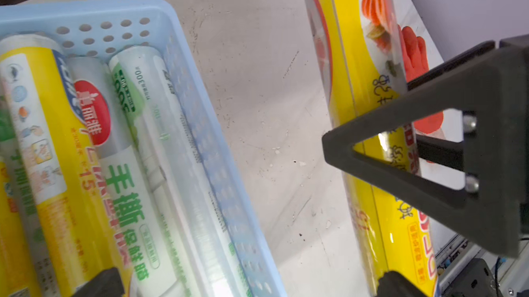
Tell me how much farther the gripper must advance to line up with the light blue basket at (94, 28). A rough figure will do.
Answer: About 16 cm, forward only.
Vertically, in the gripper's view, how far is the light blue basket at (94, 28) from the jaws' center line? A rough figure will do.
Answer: It's 6 cm up.
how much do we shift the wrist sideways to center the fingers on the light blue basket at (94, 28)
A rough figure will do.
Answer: That's 12 cm left.
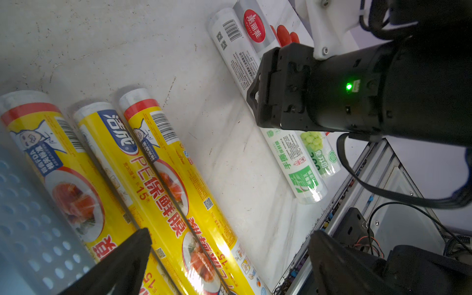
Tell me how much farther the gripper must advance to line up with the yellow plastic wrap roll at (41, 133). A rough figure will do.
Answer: About 8 cm, forward only.
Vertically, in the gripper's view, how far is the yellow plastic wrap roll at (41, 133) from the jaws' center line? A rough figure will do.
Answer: It's 3 cm up.
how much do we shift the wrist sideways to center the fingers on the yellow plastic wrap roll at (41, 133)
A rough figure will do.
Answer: That's 17 cm left.
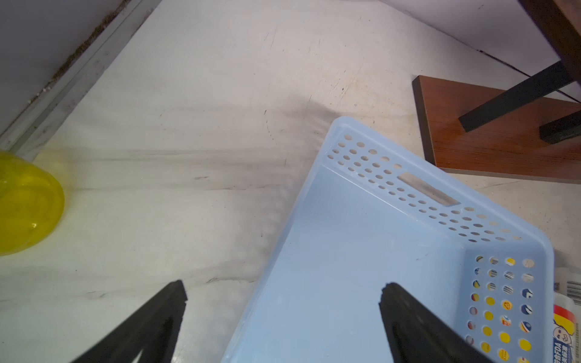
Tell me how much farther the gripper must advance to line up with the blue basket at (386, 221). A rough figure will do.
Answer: About 15 cm, forward only.
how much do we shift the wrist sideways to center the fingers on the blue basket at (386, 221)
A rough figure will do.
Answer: That's 13 cm right.
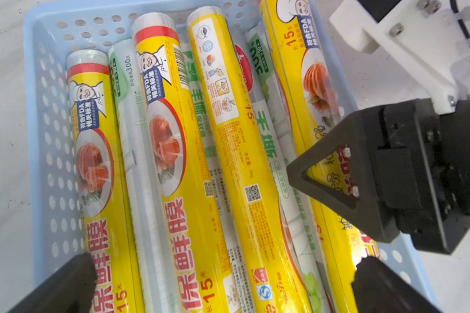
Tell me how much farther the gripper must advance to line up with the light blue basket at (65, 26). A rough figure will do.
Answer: About 18 cm, forward only.
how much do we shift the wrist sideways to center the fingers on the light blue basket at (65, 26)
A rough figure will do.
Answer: That's 14 cm left.
